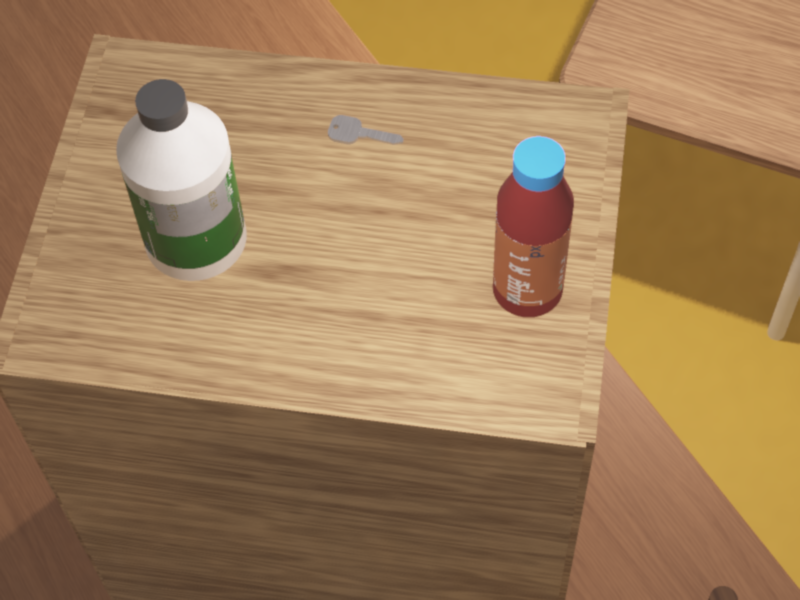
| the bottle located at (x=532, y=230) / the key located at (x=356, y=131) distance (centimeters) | 21 |
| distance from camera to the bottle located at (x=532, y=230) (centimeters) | 92 |
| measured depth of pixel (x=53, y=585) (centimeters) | 151 |
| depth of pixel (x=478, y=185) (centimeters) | 106 |
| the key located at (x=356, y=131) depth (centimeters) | 108 |
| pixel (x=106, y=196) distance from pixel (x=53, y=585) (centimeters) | 58 |
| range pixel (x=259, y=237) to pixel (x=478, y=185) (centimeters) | 15 |
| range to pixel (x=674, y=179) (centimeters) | 267 |
